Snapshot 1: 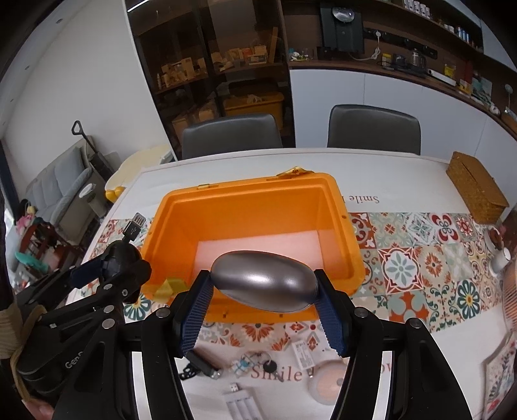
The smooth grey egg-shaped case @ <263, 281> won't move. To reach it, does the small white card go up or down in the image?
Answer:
up
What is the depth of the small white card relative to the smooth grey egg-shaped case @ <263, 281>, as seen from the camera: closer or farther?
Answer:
farther
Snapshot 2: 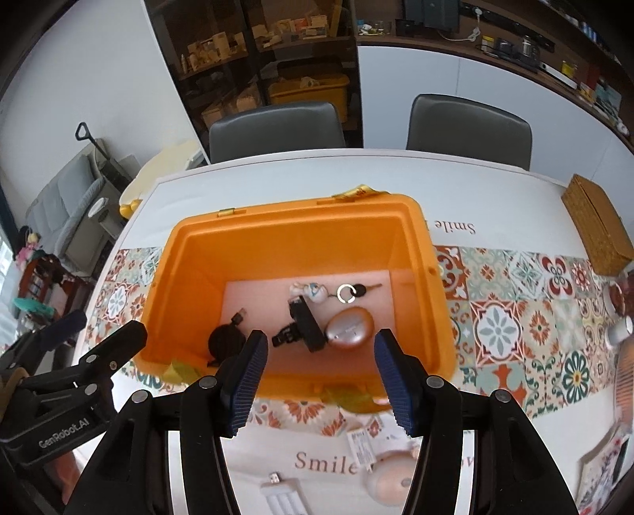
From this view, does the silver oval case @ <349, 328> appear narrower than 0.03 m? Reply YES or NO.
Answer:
NO
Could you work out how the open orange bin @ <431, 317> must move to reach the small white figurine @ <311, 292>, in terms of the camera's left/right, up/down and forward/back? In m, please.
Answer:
left: 0.100, up: 0.009, forward: 0.140
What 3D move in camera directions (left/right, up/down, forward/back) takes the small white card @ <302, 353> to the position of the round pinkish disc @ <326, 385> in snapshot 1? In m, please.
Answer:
right: 0.032, down: 0.041, back: 0.037
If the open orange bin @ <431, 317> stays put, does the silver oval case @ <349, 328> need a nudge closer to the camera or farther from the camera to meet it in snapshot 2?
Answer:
closer
